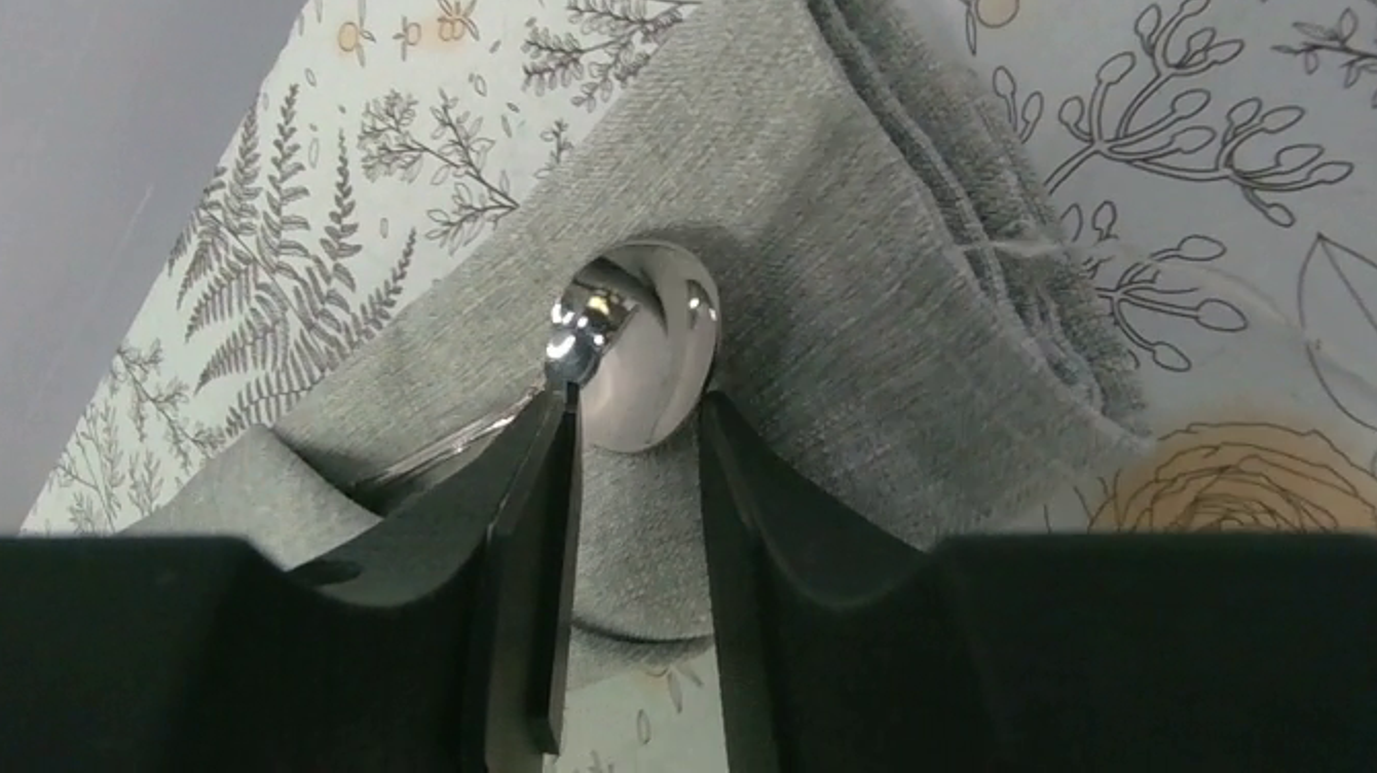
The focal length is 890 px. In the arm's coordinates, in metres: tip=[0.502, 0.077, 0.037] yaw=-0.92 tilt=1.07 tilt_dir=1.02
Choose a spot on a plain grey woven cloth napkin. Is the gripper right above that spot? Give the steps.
Plain grey woven cloth napkin: at (804, 151)
Spot straight below the gripper: (634, 400)
Gap right in the image ≈ 0.036 m
Gap up in the image ≈ 0.036 m
Image right, in the arm's axes = (cos(yaw), sin(yaw)) = (cos(-0.92), sin(-0.92)) = (0.606, -0.796)
Image up, in the arm's axes = (-sin(yaw), cos(yaw)) = (0.796, 0.606)
Move = gap right × image right + gap up × image up = 0.036 × (0.606, -0.796) + 0.036 × (0.796, 0.606) = (0.050, -0.007) m
Goal = tip + move = (0.502, 0.077) + (0.050, -0.007) = (0.552, 0.070) m
Distance to move = √(0.050² + (-0.007)²) = 0.050 m
Lined up (within 0.02 m)? 0.050 ≥ 0.02, so no
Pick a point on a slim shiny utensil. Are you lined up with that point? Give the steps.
Slim shiny utensil: at (634, 319)
Spot straight below the gripper: (634, 400)
Gap right in the image ≈ 0.005 m
Gap up in the image ≈ 0.013 m
Image right, in the arm's axes = (cos(yaw), sin(yaw)) = (cos(-0.92), sin(-0.92)) = (0.606, -0.796)
Image up, in the arm's axes = (-sin(yaw), cos(yaw)) = (0.796, 0.606)
Move = gap right × image right + gap up × image up = 0.005 × (0.606, -0.796) + 0.013 × (0.796, 0.606) = (0.013, 0.004) m
Goal = tip + move = (0.502, 0.077) + (0.013, 0.004) = (0.515, 0.081) m
Distance to move = √(0.013² + 0.004²) = 0.014 m
Lined up (within 0.02 m)? 0.014 < 0.02, so yes
